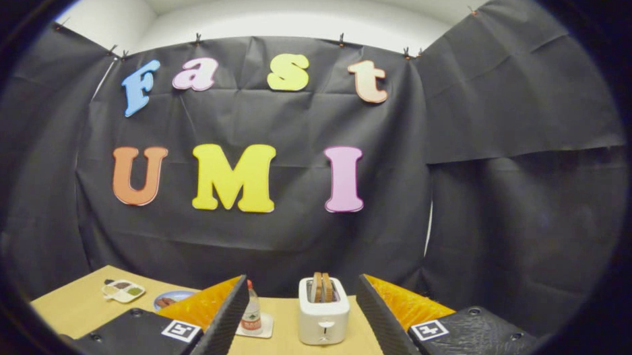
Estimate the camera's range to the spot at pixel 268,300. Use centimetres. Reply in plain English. The estimated depth of the spot at pixel 268,300 from the camera is 64.9 centimetres.
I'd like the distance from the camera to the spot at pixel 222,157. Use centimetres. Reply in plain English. The camera is separated from the spot at pixel 222,157 by 84.5 centimetres.
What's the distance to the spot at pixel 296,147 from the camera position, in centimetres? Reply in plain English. The spot at pixel 296,147 lies at roughly 90.0 centimetres from the camera.
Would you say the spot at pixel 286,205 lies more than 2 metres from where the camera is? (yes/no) No.
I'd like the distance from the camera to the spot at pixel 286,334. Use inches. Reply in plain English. The spot at pixel 286,334 appears at a camera distance of 17.7 inches.
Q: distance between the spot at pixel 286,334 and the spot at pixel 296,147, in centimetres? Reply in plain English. Between the spot at pixel 286,334 and the spot at pixel 296,147, the distance is 79.1 centimetres.
